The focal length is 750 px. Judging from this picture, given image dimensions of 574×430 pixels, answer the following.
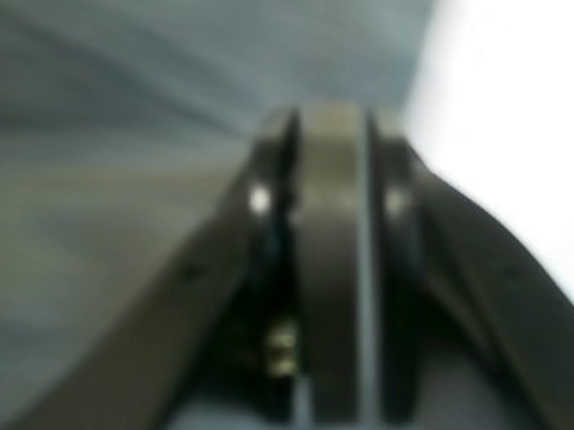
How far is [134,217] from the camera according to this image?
0.207 metres

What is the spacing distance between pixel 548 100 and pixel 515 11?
4.1cm

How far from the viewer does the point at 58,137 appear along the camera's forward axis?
7.80 inches

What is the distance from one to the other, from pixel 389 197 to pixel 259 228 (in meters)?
0.017

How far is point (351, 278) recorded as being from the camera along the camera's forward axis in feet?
0.301

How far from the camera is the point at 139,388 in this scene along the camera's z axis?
6.8 cm

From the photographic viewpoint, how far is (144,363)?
72 millimetres

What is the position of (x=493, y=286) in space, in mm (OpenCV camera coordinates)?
(22, 8, 79)

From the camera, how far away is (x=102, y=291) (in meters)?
0.200

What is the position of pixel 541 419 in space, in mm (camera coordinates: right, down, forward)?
(22, 17, 62)

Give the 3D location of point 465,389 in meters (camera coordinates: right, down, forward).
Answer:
(0.020, 0.019, 0.080)

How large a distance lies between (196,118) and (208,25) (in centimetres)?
2.9

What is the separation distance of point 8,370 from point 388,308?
0.410 feet

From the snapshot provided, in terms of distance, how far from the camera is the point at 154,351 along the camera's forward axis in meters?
0.073

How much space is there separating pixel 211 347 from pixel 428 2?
23.7cm

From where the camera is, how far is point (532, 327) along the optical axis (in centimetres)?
7.2

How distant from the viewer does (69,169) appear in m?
0.199
